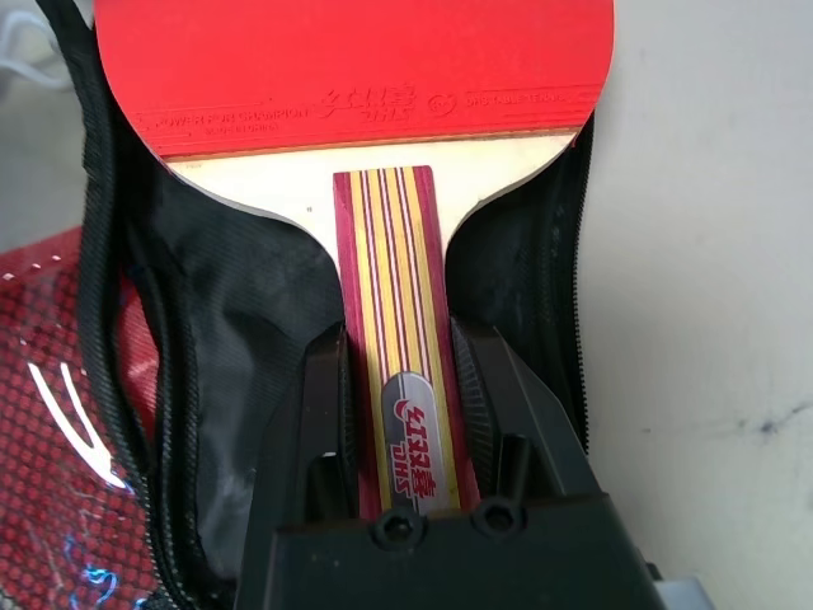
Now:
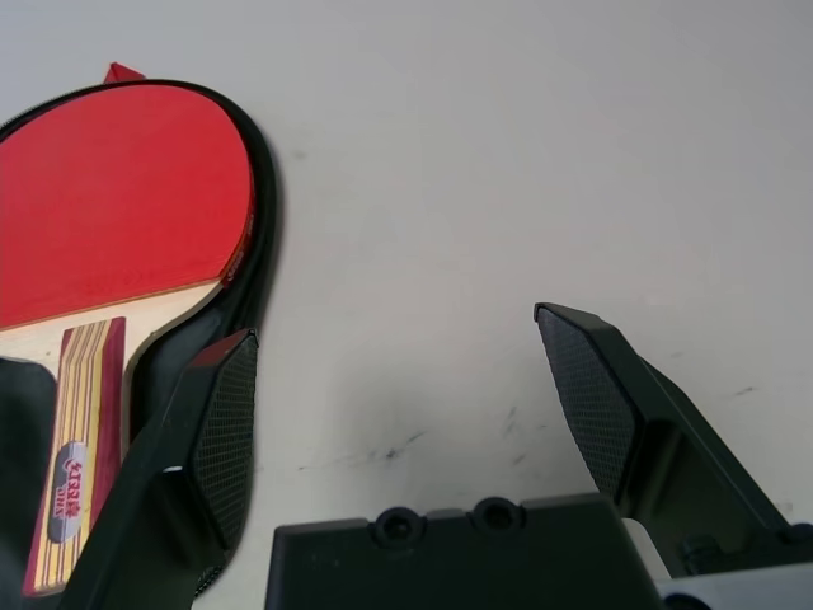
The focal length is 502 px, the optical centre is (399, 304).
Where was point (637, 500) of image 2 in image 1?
on the gripper
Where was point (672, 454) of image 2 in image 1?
on the gripper
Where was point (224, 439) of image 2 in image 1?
on the gripper
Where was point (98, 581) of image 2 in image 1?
on the gripper
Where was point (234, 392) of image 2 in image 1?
on the gripper
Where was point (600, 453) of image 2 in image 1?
on the gripper
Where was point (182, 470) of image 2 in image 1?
on the gripper
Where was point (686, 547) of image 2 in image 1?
on the gripper
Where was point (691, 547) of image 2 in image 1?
on the gripper
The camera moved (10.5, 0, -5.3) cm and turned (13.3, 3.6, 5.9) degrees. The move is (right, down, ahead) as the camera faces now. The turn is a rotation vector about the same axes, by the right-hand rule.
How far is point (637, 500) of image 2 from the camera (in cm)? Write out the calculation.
In image 1: it moves with the camera, so can't triangulate
Depth ~ 9.2 cm
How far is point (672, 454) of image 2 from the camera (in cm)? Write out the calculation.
In image 1: it moves with the camera, so can't triangulate
Depth ~ 8.3 cm
